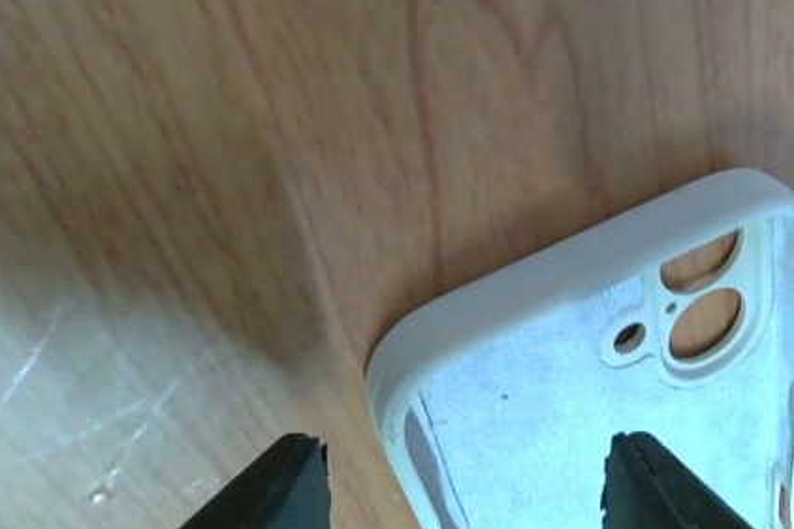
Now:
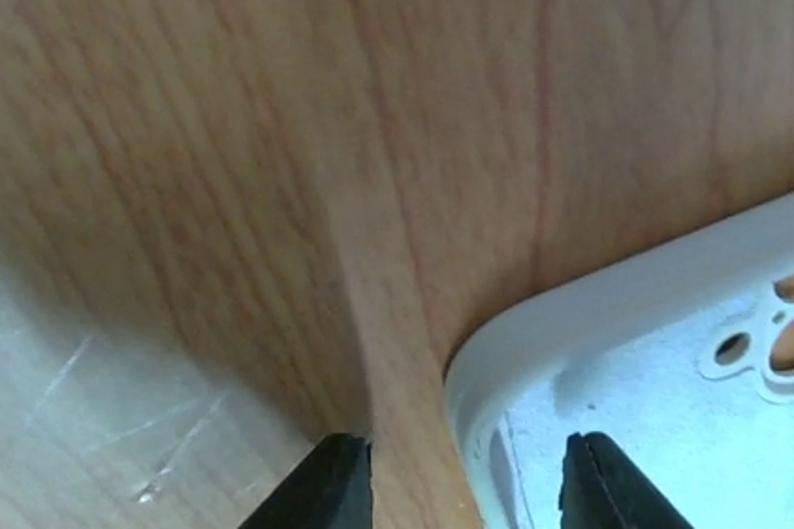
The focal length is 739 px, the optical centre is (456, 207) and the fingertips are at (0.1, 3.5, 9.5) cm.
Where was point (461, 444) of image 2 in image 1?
[381, 436]
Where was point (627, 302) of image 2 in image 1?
[519, 296]
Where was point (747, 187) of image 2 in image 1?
[624, 190]
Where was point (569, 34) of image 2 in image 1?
[441, 68]
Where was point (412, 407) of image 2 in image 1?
[338, 404]
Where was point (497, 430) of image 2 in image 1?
[416, 421]
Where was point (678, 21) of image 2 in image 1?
[537, 52]
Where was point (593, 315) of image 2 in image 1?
[489, 310]
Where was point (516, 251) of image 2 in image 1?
[418, 257]
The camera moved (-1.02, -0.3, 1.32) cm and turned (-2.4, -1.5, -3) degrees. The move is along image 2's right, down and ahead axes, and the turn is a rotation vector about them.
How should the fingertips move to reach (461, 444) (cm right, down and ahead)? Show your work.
Match in image 1: (381, 436)
Lens distortion: small
Without the rotation = (381, 436) rotated by (2.4, 1.5, 3) degrees = (390, 398)
Shift in x = 390 − 461 = -71 px
Pixels from centre = 390 − 456 = -66 px
Depth = (focal length × move right − pixels from centre × move ahead) ÷ shift = (739 × (-1.02) − (-66) × 1.32) ÷ (-71) = (-753.78 − (-87.12)) ÷ (-71) = -666.66 ÷ (-71) = 9.4 cm
Right of the camera = (x − centre x) × depth ÷ focal length = (461 − 456) × 9.4 ÷ 739 = 0.1 cm
Down from the camera = (y − centre y) × depth ÷ focal length = (444 − 207) × 9.4 ÷ 739 = 3.0 cm
Offset = (right, down, depth) − fingertips = (0.1, 3.0, 9.4) − (0.1, 3.5, 9.5) = (0.0, -0.5, -0.1) cm
Between the fingers? yes
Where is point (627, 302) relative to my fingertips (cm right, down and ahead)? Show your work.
Match in image 1: (519, 296)
Lens distortion: small
Without the rotation = (519, 296) rotated by (2.4, 1.5, 3) degrees = (534, 269)
Shift in x = 534 − 627 = -93 px
Pixels from centre = 534 − 456 = 78 px
Depth = (focal length × move right − pixels from centre × move ahead) ÷ shift = (739 × (-1.02) − 78 × 1.32) ÷ (-93) = (-753.78 − 102.96) ÷ (-93) = -856.74 ÷ (-93) = 9.2 cm
Right of the camera = (x − centre x) × depth ÷ focal length = (627 − 456) × 9.2 ÷ 739 = 2.1 cm
Down from the camera = (y − centre y) × depth ÷ focal length = (302 − 207) × 9.2 ÷ 739 = 1.2 cm
Offset = (right, down, depth) − fingertips = (2.1, 1.2, 9.2) − (0.1, 3.5, 9.5) = (2.0, -2.3, -0.3) cm
Between the fingers? no
